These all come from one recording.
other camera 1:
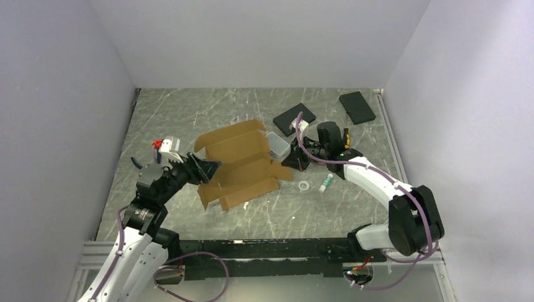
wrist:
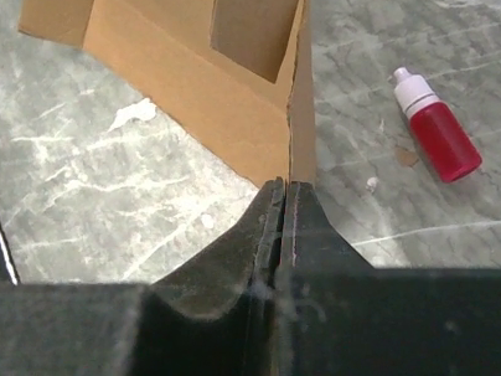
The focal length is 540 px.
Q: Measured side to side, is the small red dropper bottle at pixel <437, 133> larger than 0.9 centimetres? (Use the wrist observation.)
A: yep
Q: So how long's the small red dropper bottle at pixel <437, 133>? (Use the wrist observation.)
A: around 6.0 centimetres
